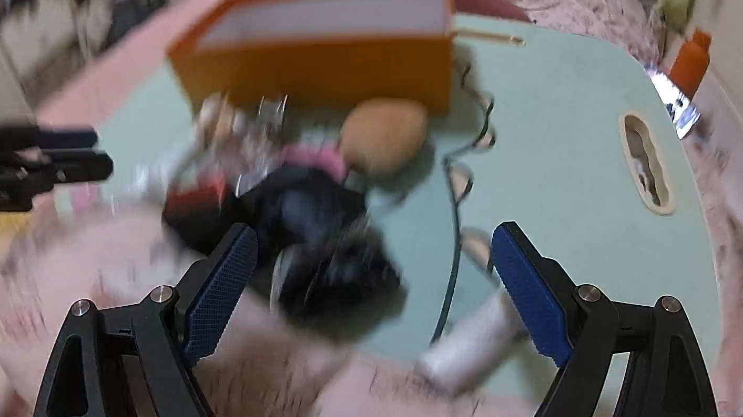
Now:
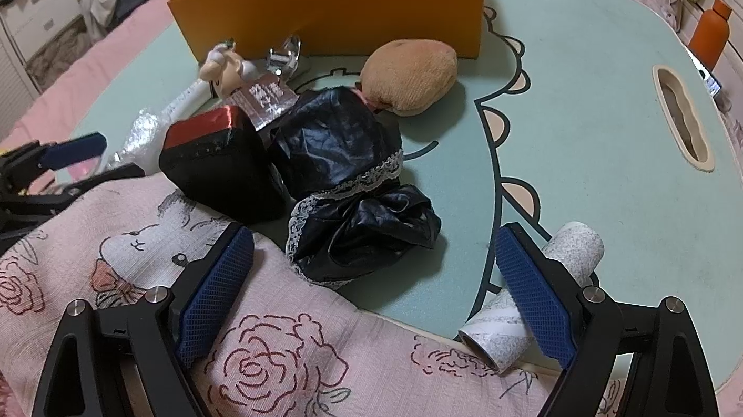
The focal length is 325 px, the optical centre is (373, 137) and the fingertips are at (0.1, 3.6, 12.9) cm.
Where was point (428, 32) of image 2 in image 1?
[403, 90]
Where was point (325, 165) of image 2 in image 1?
[302, 227]
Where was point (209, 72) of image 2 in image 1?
[203, 126]
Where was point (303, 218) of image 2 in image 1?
[285, 270]
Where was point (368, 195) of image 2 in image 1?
[339, 252]
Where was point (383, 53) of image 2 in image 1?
[357, 119]
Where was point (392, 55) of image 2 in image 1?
[365, 123]
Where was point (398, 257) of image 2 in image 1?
[365, 301]
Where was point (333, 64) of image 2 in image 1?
[316, 116]
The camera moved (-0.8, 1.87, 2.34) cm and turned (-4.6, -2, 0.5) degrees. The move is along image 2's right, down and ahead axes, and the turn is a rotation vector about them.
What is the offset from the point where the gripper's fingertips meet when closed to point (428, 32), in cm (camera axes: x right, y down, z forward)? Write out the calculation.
Match in image 1: (403, 90)
Lens distortion: too large to triangulate
Depth by eye ≈ 19.9 cm
Right of the camera ≈ 3.5 cm
Down from the camera ≈ -6.8 cm
Offset = (right, down, depth) - fingertips = (3.5, -6.8, 19.9) - (0.1, 3.6, 12.9) = (3.4, -10.4, 7.0) cm
Between the fingers? no
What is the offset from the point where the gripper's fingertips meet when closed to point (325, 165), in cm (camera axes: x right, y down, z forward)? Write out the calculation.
Match in image 1: (302, 227)
Lens distortion: too large to triangulate
Depth by eye ≈ 11.7 cm
Right of the camera = (x - centre x) * depth / focal length = (325 - 373) * 11.7 / 325 = -1.7 cm
Down from the camera = (y - centre y) * depth / focal length = (165 - 137) * 11.7 / 325 = 1.0 cm
Offset = (right, down, depth) - fingertips = (-1.7, 1.0, 11.7) - (0.1, 3.6, 12.9) = (-1.8, -2.6, -1.2) cm
Between the fingers? no
